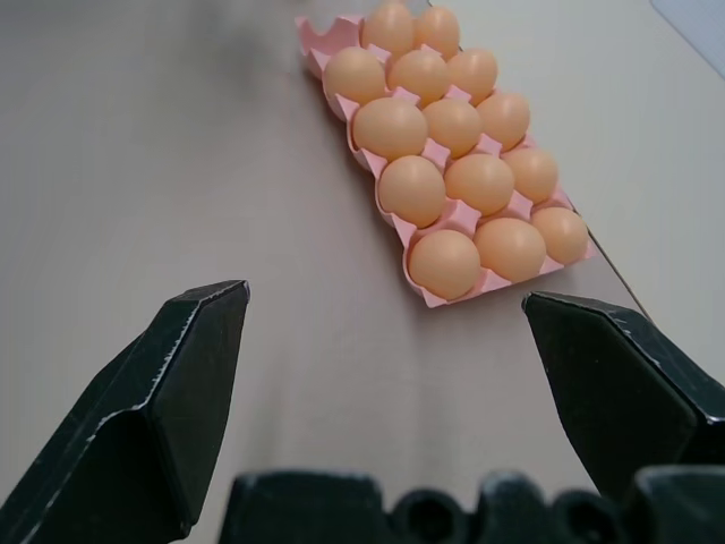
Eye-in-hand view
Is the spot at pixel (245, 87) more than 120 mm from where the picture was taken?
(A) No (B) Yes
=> (B)
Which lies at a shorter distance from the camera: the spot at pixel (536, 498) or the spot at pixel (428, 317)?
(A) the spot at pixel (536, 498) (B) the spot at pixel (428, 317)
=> (A)
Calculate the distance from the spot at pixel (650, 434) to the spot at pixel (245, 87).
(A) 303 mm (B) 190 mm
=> (A)
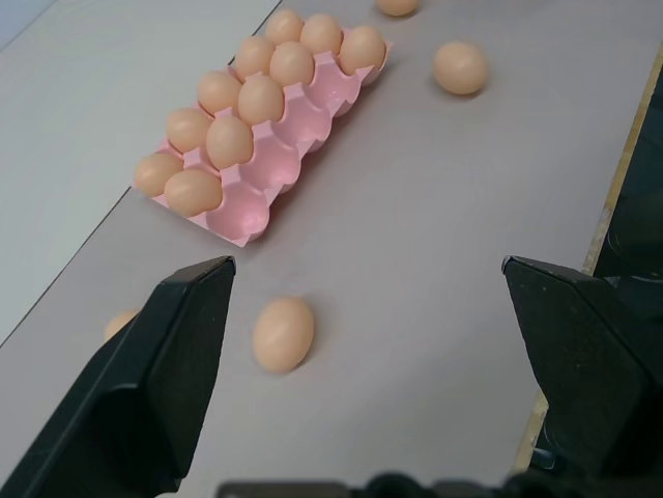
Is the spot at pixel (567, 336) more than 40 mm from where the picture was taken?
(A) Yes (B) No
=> (A)
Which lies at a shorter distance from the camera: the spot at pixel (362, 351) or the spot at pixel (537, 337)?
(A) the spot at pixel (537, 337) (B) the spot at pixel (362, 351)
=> (A)
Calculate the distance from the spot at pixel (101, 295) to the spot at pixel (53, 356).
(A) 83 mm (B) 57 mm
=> (B)
